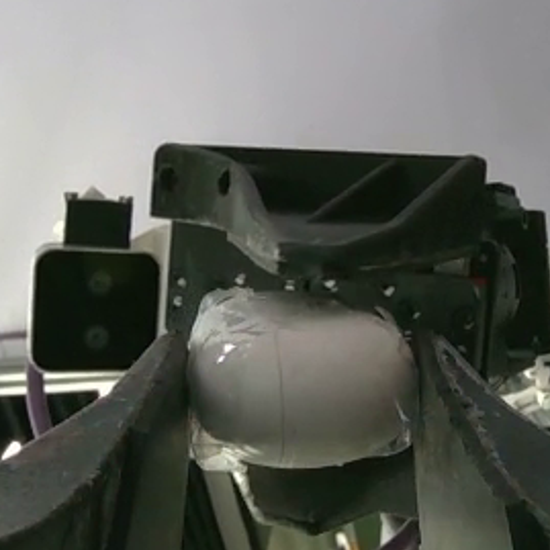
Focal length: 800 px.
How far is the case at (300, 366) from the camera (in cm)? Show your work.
Actual size ≈ 3.1 cm
Opposite edges: (299, 295), (303, 469)
Size in pixels = √((303 - 299)² + (469 - 295)²) = 174 px
Depth = focal length · actual size / size in pixels = 800 · 3.1 / 174 = 14.3 cm
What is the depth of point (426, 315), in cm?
21.0
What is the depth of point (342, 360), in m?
0.135
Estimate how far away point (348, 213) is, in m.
0.183
